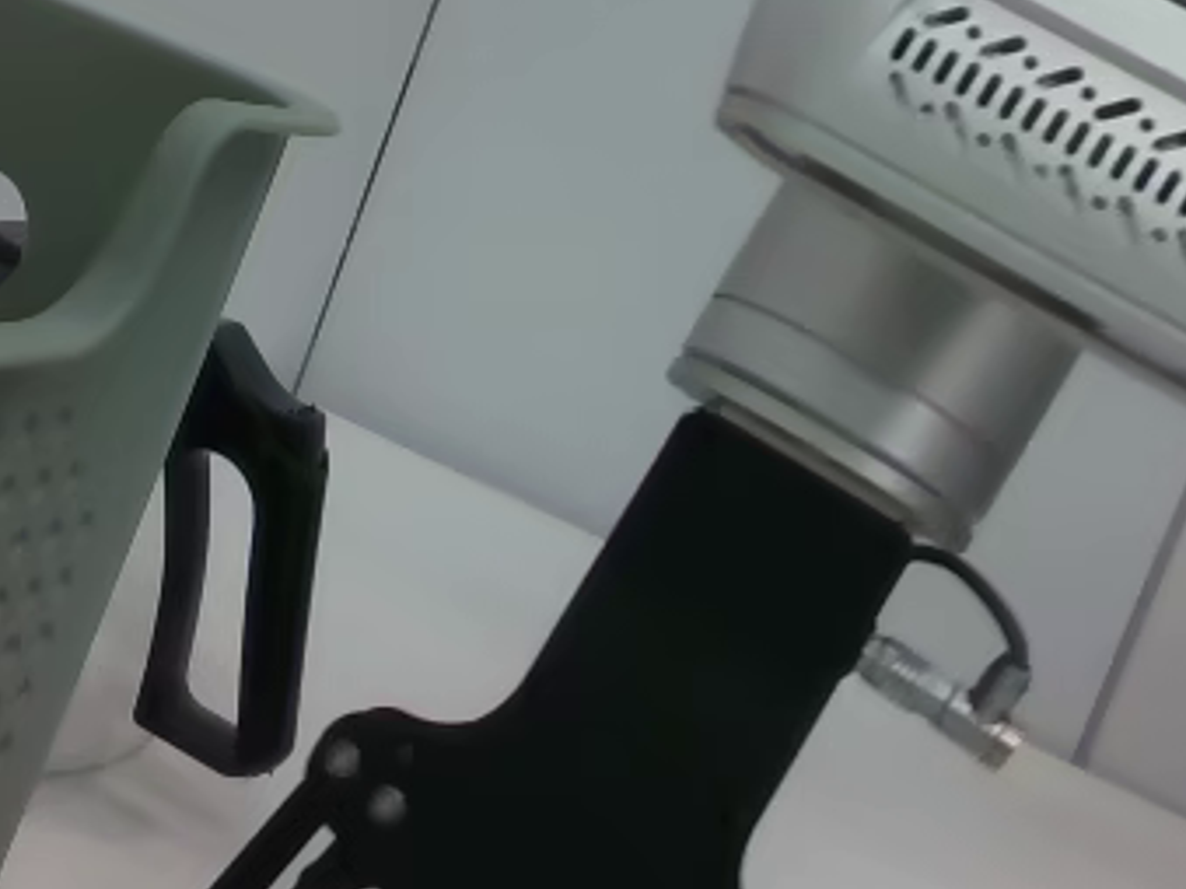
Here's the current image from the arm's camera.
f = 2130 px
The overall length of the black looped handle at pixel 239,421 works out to 10.2 cm.
